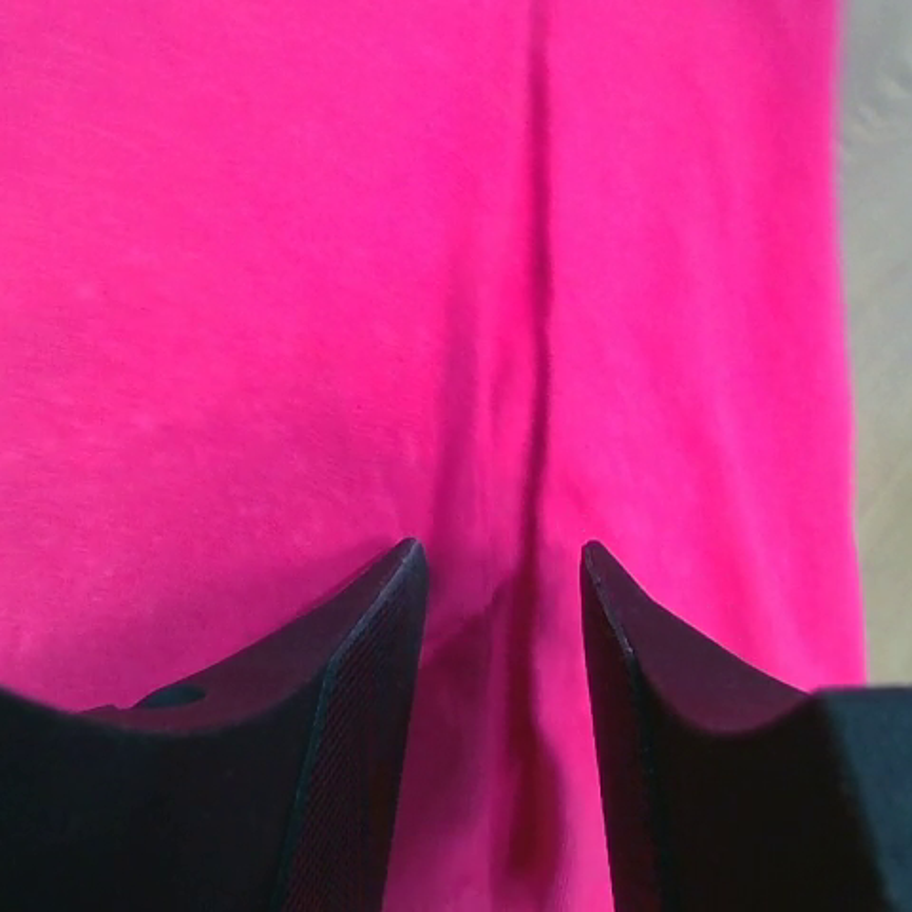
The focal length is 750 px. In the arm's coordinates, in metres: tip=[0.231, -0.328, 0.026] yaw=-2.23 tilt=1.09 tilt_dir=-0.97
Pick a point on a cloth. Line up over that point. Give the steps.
Cloth: at (293, 284)
Spot straight below the gripper: (474, 559)
Error right in the image ≈ -0.040 m
Error up in the image ≈ 0.053 m
Image right, in the arm's axes = (cos(yaw), sin(yaw)) = (cos(-2.23), sin(-2.23)) = (-0.612, -0.790)
Image up, in the arm's axes = (-sin(yaw), cos(yaw)) = (0.790, -0.612)
Move = error right × image right + error up × image up = -0.040 × (-0.612, -0.790) + 0.053 × (0.790, -0.612) = (0.066, -0.001) m
Target = tip + move = (0.231, -0.328) + (0.066, -0.001) = (0.297, -0.329) m
Distance to move = √(0.066² + (-0.001)²) = 0.066 m
Lined up already (within 0.02 m)? 0.066 ≥ 0.02, so no
